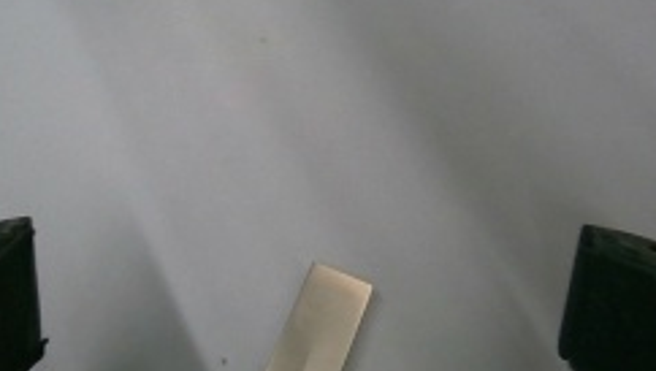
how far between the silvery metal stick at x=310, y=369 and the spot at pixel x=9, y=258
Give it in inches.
Looks like 2.2 inches.
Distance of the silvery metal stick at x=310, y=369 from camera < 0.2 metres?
yes
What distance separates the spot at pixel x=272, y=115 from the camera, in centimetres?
13.0 centimetres.
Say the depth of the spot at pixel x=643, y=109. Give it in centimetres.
Approximately 13.4 centimetres.
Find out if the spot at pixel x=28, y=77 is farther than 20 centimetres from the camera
no
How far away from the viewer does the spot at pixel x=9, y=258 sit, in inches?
Maybe 2.8 inches.
